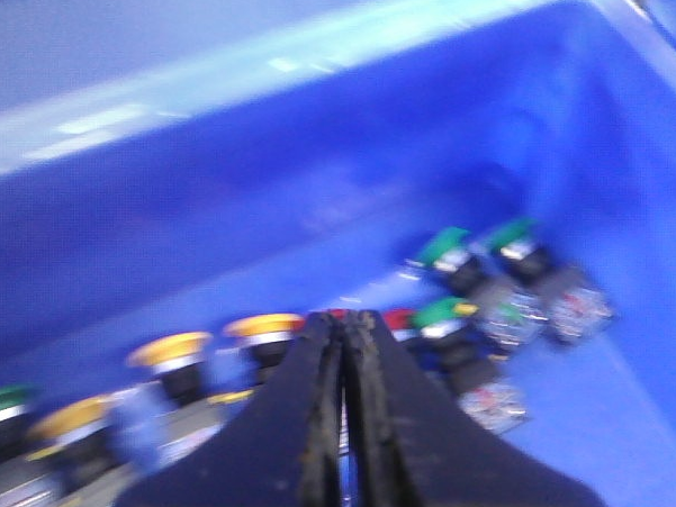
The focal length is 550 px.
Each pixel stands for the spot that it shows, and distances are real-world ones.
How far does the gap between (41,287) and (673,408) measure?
13.50 inches

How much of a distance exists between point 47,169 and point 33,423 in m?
0.15

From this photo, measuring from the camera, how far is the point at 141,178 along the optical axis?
235 mm

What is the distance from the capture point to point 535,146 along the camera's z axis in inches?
13.27

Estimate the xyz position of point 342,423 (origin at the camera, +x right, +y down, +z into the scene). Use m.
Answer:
(0.001, 0.035, 0.116)

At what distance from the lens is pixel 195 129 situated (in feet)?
0.73

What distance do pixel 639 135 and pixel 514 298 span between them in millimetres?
108

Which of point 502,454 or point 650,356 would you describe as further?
point 650,356

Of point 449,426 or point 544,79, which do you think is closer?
point 449,426

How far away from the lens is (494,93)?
0.29 m

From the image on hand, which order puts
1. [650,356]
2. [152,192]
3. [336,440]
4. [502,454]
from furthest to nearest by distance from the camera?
[650,356], [152,192], [336,440], [502,454]

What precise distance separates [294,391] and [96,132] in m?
0.17

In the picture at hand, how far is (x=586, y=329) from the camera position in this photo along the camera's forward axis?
324 millimetres

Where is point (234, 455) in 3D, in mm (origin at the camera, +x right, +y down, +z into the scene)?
(-12, 23, 64)

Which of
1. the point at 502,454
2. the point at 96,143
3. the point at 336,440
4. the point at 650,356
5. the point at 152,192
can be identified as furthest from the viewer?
the point at 650,356

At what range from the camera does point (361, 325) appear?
0.10 m

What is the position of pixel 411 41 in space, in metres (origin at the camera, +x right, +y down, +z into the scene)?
(0.032, -0.092, 0.236)

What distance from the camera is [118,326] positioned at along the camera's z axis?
32.8 cm

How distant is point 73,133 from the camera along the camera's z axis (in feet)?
0.69

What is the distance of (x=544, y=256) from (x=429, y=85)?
138mm

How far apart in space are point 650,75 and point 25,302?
31.9cm

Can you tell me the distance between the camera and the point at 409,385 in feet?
0.27

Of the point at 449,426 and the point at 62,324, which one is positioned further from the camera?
the point at 62,324
